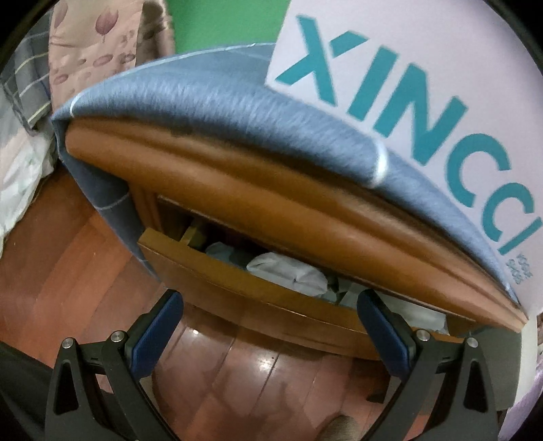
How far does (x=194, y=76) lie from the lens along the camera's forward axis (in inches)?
2.43

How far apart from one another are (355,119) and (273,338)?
483 mm

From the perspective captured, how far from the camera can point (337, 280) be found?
212mm

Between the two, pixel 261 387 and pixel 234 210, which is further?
pixel 261 387

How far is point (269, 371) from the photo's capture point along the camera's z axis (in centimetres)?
40.6

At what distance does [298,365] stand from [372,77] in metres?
0.532

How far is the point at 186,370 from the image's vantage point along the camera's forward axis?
1.201 ft

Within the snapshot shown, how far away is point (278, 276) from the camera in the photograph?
16.9cm

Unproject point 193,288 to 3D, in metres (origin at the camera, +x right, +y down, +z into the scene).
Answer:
(-0.062, 0.047, 0.157)

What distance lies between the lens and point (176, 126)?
0.178ft

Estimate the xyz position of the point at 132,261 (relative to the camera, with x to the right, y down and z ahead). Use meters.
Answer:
(-0.372, 0.082, 0.469)

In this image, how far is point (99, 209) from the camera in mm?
133

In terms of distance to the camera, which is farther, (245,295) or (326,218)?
(245,295)

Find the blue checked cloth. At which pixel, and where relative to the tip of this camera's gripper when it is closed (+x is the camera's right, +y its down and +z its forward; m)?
(220, 112), offset (-0.013, -0.067, -0.081)

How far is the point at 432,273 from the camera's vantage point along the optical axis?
63 mm

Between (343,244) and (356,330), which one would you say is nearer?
(343,244)

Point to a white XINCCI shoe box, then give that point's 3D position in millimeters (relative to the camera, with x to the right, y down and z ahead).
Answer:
(424, 101), at (63, -53, 56)

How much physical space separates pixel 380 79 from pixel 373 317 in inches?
4.22
